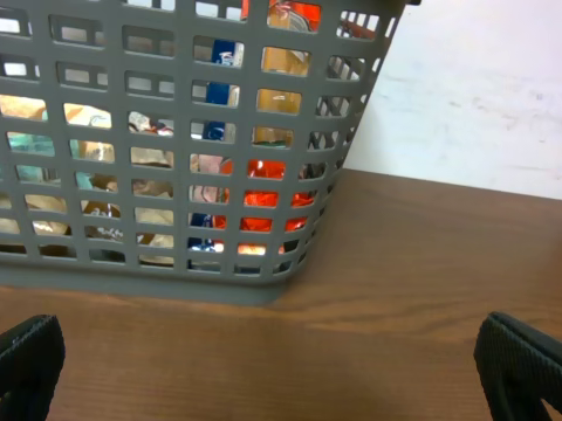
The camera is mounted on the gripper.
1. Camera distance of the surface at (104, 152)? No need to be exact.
24 cm.
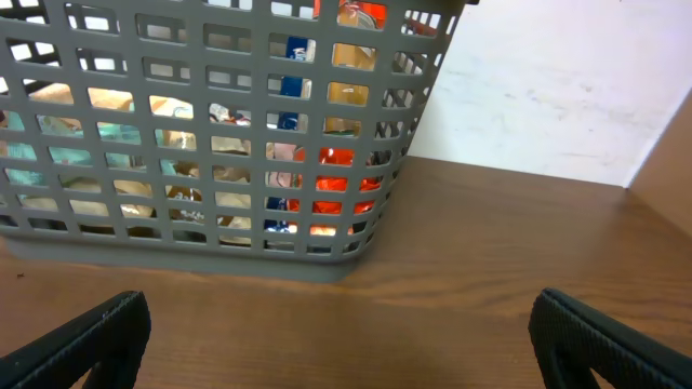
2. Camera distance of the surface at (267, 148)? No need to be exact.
25 cm.
